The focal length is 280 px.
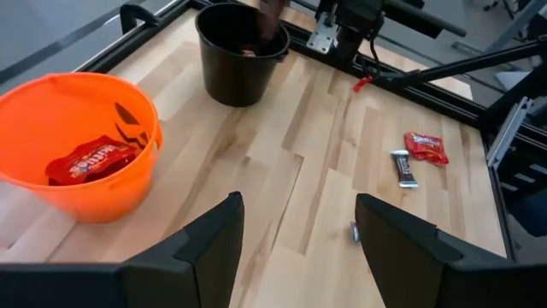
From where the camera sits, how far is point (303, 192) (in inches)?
16.49

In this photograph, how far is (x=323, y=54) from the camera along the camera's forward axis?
0.621 meters

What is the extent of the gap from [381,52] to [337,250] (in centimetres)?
55.1

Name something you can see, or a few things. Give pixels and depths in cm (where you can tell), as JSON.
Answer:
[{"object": "black cup", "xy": [240, 51]}, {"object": "red packet", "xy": [90, 161], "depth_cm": 31.2}]

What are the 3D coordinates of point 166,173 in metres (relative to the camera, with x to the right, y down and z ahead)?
(-0.152, 0.023, 0.383)

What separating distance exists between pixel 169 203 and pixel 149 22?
14.74 inches

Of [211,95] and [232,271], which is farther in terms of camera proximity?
[211,95]

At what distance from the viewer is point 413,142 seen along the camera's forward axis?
0.538 metres

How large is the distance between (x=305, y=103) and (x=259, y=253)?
303 millimetres

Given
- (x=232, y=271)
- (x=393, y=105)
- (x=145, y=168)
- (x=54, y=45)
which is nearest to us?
(x=232, y=271)

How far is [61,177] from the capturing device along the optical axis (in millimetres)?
297

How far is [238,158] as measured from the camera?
0.426 meters

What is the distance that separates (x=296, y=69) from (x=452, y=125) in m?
0.372

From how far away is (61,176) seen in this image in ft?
0.979

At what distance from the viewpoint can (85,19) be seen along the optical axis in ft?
6.103

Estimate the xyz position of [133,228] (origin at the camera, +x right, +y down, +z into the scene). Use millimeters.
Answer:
(-171, 87, 331)

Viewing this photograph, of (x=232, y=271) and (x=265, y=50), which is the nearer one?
(x=232, y=271)

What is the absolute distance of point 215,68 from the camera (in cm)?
42.2
